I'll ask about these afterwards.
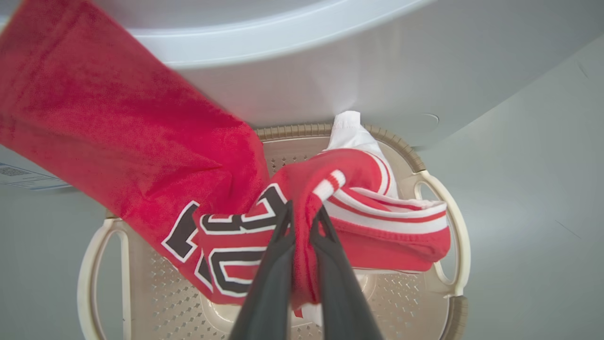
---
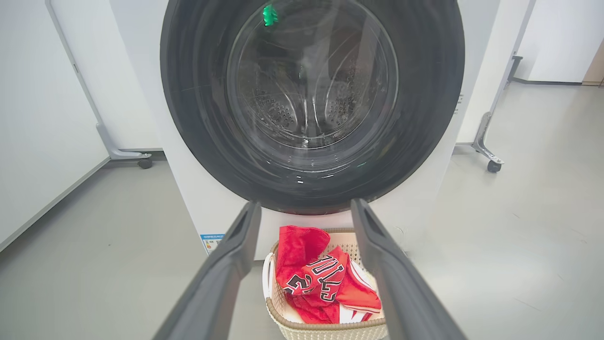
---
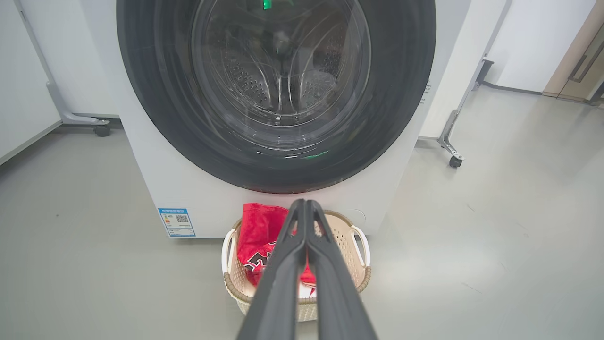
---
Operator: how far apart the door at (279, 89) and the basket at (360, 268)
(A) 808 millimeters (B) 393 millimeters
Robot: (B)
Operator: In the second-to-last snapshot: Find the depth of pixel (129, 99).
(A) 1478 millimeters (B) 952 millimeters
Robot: (B)
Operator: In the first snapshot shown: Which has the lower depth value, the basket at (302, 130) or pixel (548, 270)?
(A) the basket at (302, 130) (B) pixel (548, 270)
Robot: (A)
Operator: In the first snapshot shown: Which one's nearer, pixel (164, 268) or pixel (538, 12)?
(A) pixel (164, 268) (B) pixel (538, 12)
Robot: (B)
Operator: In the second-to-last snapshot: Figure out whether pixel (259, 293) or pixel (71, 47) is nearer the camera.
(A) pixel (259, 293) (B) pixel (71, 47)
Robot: (A)
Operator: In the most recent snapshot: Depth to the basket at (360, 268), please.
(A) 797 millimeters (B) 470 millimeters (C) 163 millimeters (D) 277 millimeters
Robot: (B)
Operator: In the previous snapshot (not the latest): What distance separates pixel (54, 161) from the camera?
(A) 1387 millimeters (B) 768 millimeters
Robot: (B)
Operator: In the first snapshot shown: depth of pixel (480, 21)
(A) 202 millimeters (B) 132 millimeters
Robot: (B)
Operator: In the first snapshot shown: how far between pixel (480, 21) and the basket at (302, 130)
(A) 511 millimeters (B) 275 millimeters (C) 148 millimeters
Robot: (C)
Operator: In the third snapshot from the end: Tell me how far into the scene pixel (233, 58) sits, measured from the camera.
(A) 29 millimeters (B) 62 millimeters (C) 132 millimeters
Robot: (C)
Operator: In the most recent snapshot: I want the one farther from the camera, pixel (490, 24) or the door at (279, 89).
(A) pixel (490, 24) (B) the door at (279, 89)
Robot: (A)
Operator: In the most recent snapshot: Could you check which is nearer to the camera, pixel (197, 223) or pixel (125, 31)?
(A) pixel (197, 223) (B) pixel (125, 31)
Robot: (B)
